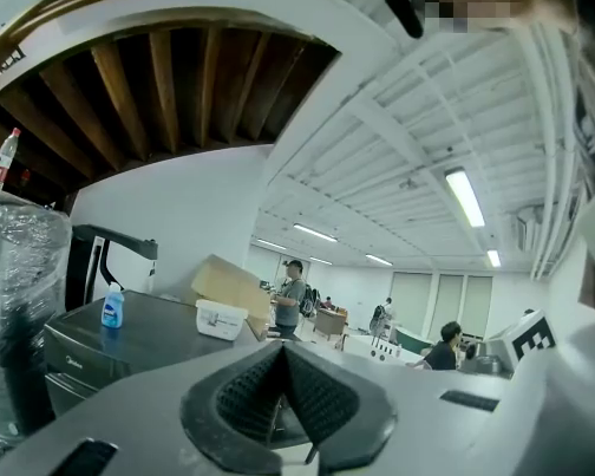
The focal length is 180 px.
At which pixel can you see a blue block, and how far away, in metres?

No blue block in view, so I can't say.

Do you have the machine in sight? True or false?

true

